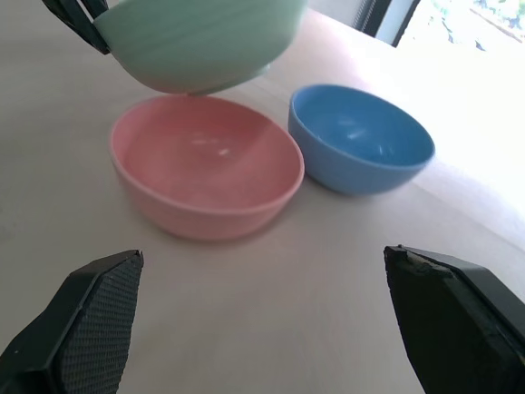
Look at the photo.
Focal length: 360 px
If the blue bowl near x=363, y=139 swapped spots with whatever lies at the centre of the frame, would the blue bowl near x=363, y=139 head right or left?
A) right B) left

B

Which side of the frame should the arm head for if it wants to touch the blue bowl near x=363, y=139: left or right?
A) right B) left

A

